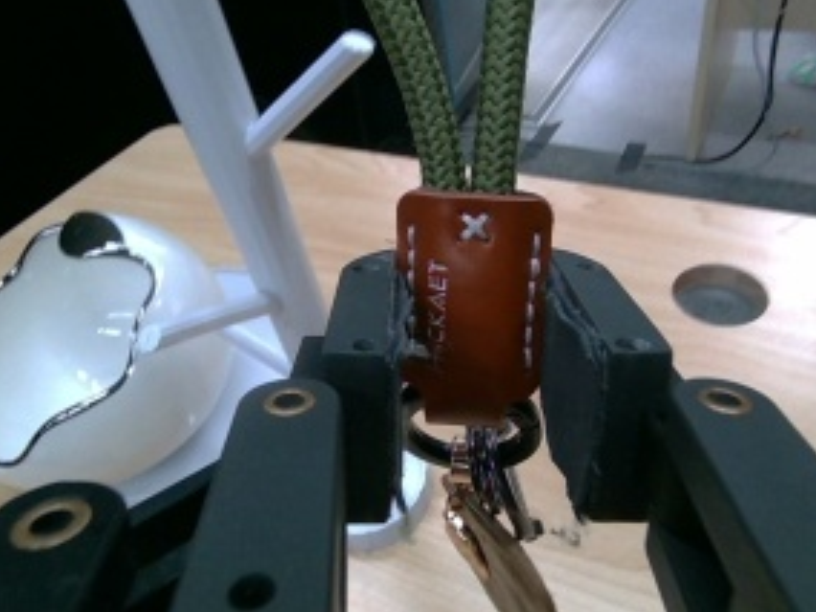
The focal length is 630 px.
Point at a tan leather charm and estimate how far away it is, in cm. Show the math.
Pixel: (472, 254)
Opposite edges: (474, 193), (474, 423)
Apparent size = 423 - 193 = 230 px
True size ≈ 3.4 cm
Depth = focal length × true size / apparent size = 630 × 3.4 / 230 = 9.3 cm
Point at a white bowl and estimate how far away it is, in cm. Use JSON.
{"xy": [58, 392], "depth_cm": 33.8}
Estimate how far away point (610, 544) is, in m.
0.260
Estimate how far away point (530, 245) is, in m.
0.089
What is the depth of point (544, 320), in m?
0.092
